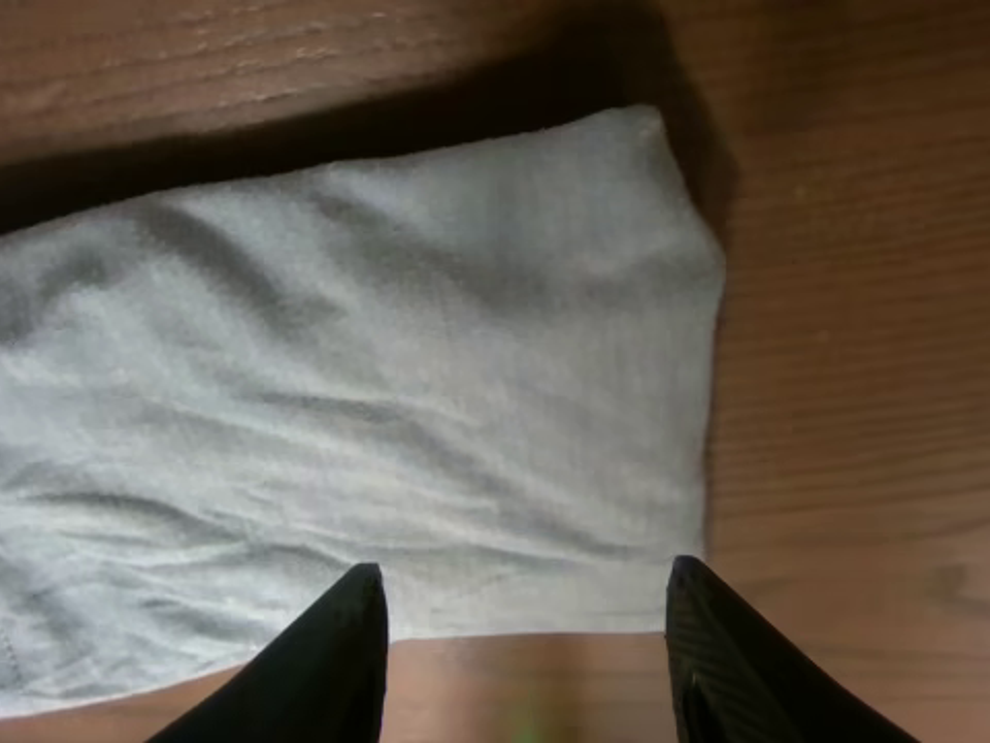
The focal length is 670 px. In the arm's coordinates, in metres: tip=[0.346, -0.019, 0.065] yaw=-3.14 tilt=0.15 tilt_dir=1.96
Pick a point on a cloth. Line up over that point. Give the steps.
Cloth: pixel (232, 389)
Going straight down, the gripper lands at: (507, 385)
Offset right in the picture ≈ -0.059 m
Offset up in the picture ≈ -0.002 m
Picture right, in the arm's axes = (cos(yaw), sin(yaw)) = (cos(-3.14), sin(-3.14)) = (-1.000, -0.002)
Picture up, in the arm's axes = (-sin(yaw), cos(yaw)) = (0.002, -1.000)
Move = offset right × picture right + offset up × picture up = -0.059 × (-1.000, -0.002) + (-0.002) × (0.002, -1.000) = (0.059, 0.002) m
New position = tip + move = (0.346, -0.019) + (0.059, 0.002) = (0.405, -0.017) m
Distance to move = √(0.059² + 0.002²) = 0.059 m
Lined up before the move (within 0.02 m)? 0.059 ≥ 0.02, so no
